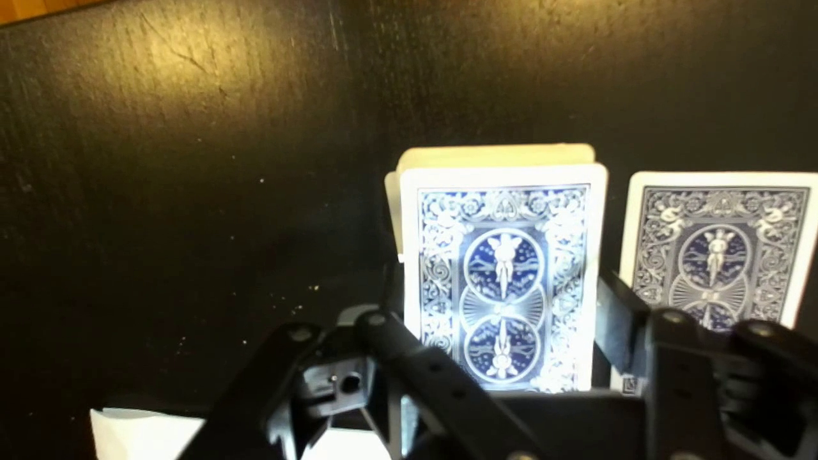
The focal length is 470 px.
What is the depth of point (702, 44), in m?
0.15
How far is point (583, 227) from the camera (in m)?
0.15
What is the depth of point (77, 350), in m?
0.20
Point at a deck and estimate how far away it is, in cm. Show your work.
Position in the image: (505, 216)
Edge pixels: (404, 268), (597, 268)
Apparent size = 597 - 404 = 193 px
True size ≈ 6.2 cm
Distance = focal length * true size / apparent size = 470 * 6.2 / 193 = 15.1 cm
